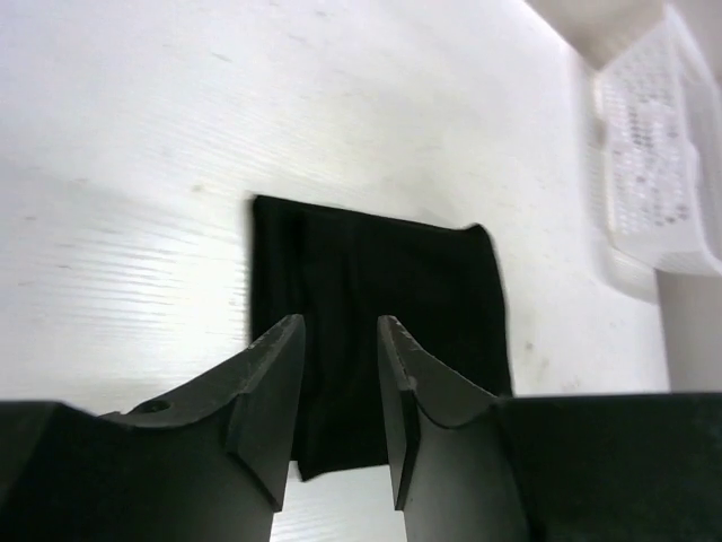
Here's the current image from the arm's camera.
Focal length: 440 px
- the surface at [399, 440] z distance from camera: 10 centimetres
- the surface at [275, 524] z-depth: 24 centimetres
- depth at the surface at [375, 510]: 28 centimetres
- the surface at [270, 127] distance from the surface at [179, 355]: 15 centimetres
